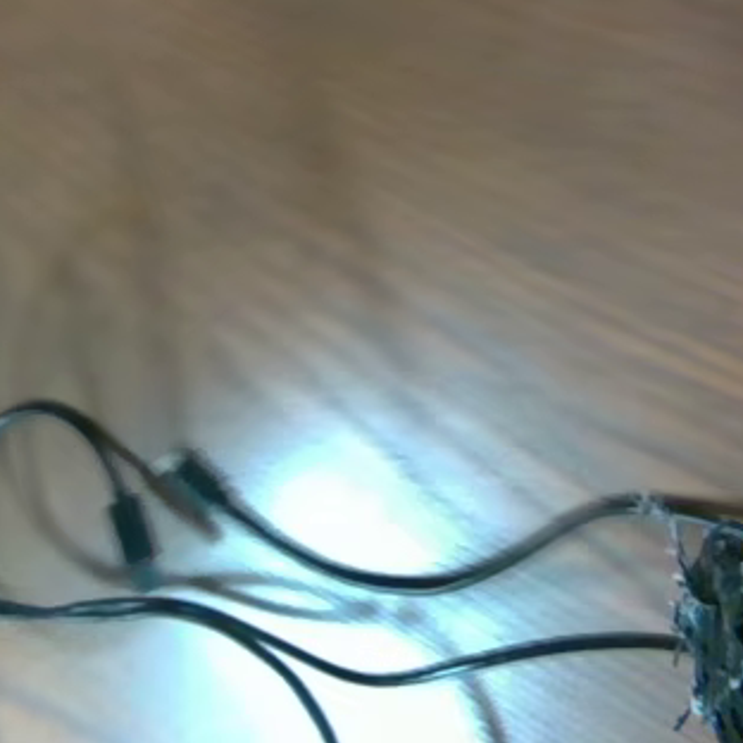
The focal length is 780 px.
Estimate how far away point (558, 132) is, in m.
0.24
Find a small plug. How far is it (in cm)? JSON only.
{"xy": [132, 532], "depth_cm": 33.8}
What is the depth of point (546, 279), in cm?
25.1
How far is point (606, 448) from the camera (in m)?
0.25
